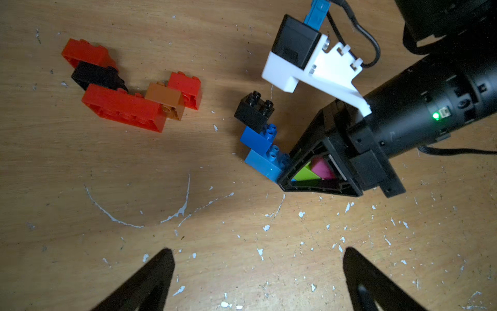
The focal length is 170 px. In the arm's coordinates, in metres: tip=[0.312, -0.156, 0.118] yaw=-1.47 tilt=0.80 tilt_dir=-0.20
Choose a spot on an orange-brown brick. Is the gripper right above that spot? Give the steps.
Orange-brown brick: pixel (167, 101)
Going straight down, the gripper lands at: (226, 233)
Offset right in the image ≈ -0.072 m
Offset up in the image ≈ 0.127 m
Image right, in the arm's axes = (cos(yaw), sin(yaw)) = (cos(-1.47), sin(-1.47)) = (0.101, -0.995)
Image up, in the arm's axes = (-sin(yaw), cos(yaw)) = (0.995, 0.101)
Move = offset right * image right + offset up * image up = -0.072 * (0.101, -0.995) + 0.127 * (0.995, 0.101) = (0.119, 0.084) m
New position = tip + move = (0.312, -0.156) + (0.119, 0.084) = (0.431, -0.072) m
Distance to move = sqrt(0.119^2 + 0.084^2) = 0.146 m
Lined up (within 0.02 m)? 0.146 >= 0.02, so no
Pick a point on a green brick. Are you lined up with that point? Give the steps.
Green brick: pixel (305, 173)
Going straight down, the gripper lands at: (226, 233)
Offset right in the image ≈ 0.069 m
Offset up in the image ≈ 0.056 m
Image right, in the arm's axes = (cos(yaw), sin(yaw)) = (cos(-1.47), sin(-1.47)) = (0.101, -0.995)
Image up, in the arm's axes = (-sin(yaw), cos(yaw)) = (0.995, 0.101)
Move = offset right * image right + offset up * image up = 0.069 * (0.101, -0.995) + 0.056 * (0.995, 0.101) = (0.063, -0.063) m
New position = tip + move = (0.312, -0.156) + (0.063, -0.063) = (0.375, -0.219) m
Distance to move = sqrt(0.063^2 + (-0.063)^2) = 0.089 m
Lined up (within 0.02 m)? 0.089 >= 0.02, so no
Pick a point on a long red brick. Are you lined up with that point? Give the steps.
Long red brick: pixel (123, 109)
Going straight down, the gripper lands at: (226, 233)
Offset right in the image ≈ -0.109 m
Offset up in the image ≈ 0.114 m
Image right, in the arm's axes = (cos(yaw), sin(yaw)) = (cos(-1.47), sin(-1.47)) = (0.101, -0.995)
Image up, in the arm's axes = (-sin(yaw), cos(yaw)) = (0.995, 0.101)
Move = offset right * image right + offset up * image up = -0.109 * (0.101, -0.995) + 0.114 * (0.995, 0.101) = (0.102, 0.120) m
New position = tip + move = (0.312, -0.156) + (0.102, 0.120) = (0.414, -0.036) m
Distance to move = sqrt(0.102^2 + 0.120^2) = 0.157 m
Lined up (within 0.02 m)? 0.157 >= 0.02, so no
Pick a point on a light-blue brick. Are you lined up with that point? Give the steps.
Light-blue brick: pixel (265, 163)
Going straight down, the gripper lands at: (226, 233)
Offset right in the image ≈ 0.032 m
Offset up in the image ≈ 0.067 m
Image right, in the arm's axes = (cos(yaw), sin(yaw)) = (cos(-1.47), sin(-1.47)) = (0.101, -0.995)
Image up, in the arm's axes = (-sin(yaw), cos(yaw)) = (0.995, 0.101)
Move = offset right * image right + offset up * image up = 0.032 * (0.101, -0.995) + 0.067 * (0.995, 0.101) = (0.070, -0.025) m
New position = tip + move = (0.312, -0.156) + (0.070, -0.025) = (0.382, -0.181) m
Distance to move = sqrt(0.070^2 + (-0.025)^2) = 0.074 m
Lined up (within 0.02 m)? 0.074 >= 0.02, so no
